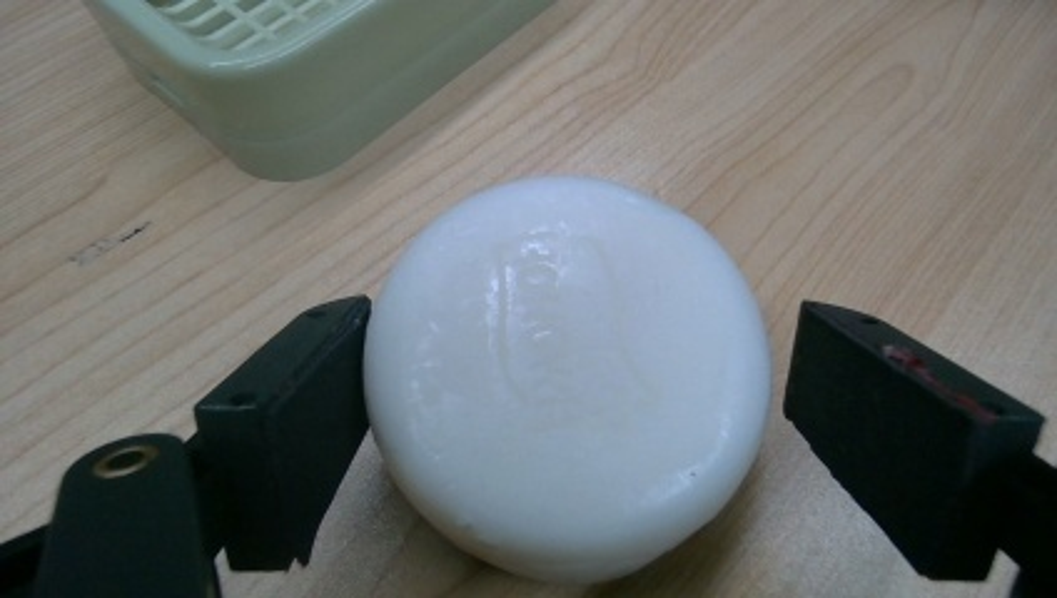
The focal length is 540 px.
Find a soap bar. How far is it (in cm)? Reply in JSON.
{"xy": [567, 374], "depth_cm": 7.9}
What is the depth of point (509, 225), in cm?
8.9
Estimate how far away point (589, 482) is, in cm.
7.5
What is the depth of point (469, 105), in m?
0.150
